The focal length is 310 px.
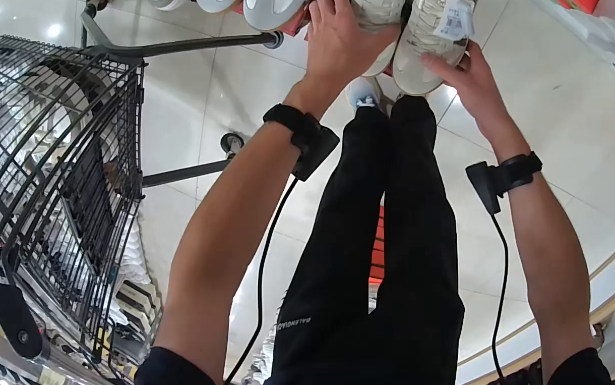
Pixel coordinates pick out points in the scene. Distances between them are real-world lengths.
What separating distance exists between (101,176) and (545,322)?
75.7cm

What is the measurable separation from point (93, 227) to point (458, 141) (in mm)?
1098

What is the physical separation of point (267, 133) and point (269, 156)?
0.03 metres

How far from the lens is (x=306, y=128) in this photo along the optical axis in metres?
0.32

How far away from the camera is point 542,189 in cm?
28.4

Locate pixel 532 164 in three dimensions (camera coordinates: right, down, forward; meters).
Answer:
(0.267, -0.026, 0.299)

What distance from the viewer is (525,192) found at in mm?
306

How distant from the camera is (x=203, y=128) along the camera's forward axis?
119.7cm

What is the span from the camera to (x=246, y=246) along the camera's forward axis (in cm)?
30.9

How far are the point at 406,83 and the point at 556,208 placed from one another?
270 millimetres

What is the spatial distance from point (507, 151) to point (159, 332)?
0.42 meters

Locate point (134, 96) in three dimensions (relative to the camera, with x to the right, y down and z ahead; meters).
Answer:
(-0.397, -0.201, 0.601)

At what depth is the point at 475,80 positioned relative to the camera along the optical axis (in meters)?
0.34

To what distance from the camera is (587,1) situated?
369 mm

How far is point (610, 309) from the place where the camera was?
1.53m

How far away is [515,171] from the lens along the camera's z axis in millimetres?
310

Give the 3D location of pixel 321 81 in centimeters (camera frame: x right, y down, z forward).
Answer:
(1.3, -11.6, 31.1)

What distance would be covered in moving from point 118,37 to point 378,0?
1185mm
